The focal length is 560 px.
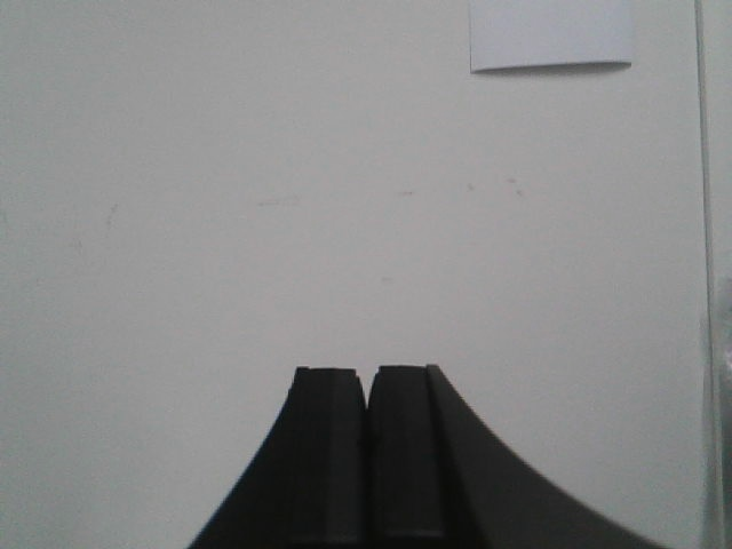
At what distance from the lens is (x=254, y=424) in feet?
2.463

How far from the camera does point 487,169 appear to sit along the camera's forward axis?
28.86 inches

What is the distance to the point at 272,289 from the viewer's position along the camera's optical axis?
759 millimetres

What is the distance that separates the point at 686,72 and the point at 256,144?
1.832ft

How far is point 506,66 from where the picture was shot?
0.744 meters

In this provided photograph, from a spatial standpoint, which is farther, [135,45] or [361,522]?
[135,45]

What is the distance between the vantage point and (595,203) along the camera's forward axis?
71.3 cm

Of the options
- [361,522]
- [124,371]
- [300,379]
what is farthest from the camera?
[124,371]

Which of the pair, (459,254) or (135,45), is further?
(135,45)

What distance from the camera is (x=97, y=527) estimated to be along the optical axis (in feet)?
2.530

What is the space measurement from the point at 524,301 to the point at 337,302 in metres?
0.239

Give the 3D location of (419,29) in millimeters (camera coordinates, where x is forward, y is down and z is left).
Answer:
(761, -309, -67)

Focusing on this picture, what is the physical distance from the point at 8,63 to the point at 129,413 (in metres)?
0.544

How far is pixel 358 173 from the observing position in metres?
0.754

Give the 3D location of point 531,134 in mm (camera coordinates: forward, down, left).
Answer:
(729, -161, -208)

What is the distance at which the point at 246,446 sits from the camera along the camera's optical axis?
0.748 metres

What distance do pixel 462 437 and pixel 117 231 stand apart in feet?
2.621

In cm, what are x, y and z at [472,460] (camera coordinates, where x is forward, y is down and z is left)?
(8.1, 2.8, -1.5)

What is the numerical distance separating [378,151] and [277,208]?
156mm

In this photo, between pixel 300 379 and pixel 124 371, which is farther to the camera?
pixel 124 371

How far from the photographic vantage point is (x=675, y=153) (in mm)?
706

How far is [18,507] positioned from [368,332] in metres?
0.546

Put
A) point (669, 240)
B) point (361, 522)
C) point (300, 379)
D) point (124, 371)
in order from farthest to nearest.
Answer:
1. point (124, 371)
2. point (669, 240)
3. point (300, 379)
4. point (361, 522)
